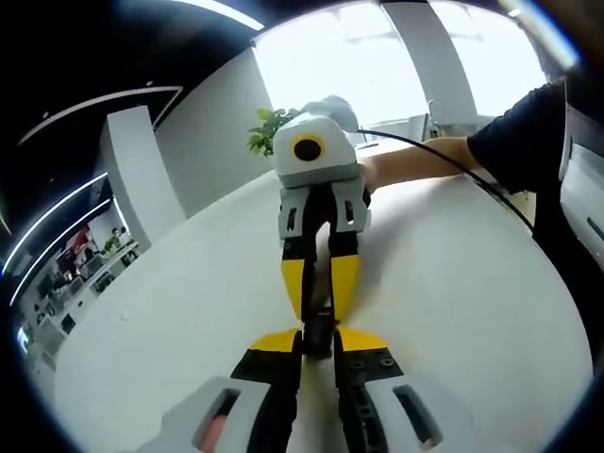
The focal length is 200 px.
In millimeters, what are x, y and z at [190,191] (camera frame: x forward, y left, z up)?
(2704, 1914, 734)

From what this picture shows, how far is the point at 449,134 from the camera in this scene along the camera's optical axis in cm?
149.6

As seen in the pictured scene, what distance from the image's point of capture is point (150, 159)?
2.02 metres

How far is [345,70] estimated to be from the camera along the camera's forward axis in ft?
5.43

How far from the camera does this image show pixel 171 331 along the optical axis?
0.17 m

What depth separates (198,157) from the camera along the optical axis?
244.1cm

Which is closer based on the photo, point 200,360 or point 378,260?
point 200,360

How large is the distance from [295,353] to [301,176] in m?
0.15

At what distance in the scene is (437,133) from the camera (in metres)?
1.55

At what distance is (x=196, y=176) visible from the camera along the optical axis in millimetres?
2582

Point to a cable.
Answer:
[444,159]

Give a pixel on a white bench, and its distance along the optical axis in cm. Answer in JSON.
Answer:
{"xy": [170, 311], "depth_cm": 21.0}

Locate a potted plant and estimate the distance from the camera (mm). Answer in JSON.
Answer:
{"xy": [266, 132], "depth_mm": 833}

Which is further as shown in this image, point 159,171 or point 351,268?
point 159,171

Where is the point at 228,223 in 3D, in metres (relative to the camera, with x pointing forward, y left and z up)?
(0.498, 0.217, 0.037)

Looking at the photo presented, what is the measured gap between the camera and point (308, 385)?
0.321ft

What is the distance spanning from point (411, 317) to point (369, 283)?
2.00 inches

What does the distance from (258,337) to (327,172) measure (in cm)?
16.0

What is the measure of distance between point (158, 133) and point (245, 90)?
1754 millimetres

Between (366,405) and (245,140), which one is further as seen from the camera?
(245,140)
